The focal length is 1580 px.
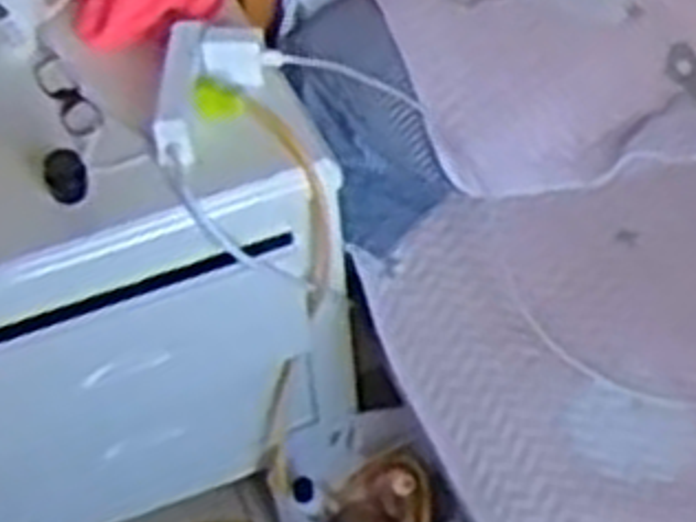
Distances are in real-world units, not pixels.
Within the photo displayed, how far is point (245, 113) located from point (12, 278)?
25.6 cm

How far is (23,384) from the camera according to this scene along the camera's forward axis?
1.476 m

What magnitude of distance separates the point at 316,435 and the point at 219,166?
359 mm

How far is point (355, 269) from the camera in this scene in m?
1.488

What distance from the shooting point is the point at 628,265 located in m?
1.441

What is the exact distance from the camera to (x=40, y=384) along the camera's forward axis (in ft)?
4.867

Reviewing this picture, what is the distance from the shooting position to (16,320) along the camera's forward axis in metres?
1.426

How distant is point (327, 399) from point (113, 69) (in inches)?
15.60

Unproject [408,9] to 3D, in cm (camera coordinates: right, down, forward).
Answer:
(6.0, -24.9, 156.8)

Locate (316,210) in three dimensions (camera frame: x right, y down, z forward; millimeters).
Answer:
(-29, -46, 1453)

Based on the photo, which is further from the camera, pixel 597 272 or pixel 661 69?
pixel 661 69

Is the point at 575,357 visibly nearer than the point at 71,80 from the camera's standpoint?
Yes

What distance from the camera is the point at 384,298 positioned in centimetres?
143.2

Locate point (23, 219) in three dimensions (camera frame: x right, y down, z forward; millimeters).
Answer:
(-291, -37, 1426)

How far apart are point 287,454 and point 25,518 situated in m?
0.274

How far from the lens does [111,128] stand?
146.7 centimetres

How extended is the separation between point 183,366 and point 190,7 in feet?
1.146

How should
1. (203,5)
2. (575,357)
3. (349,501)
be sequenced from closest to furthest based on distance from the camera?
(575,357)
(203,5)
(349,501)

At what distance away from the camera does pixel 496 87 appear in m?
1.544

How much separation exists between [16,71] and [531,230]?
530 millimetres

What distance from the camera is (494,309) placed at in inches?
55.61

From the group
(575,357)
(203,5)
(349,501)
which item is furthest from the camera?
(349,501)
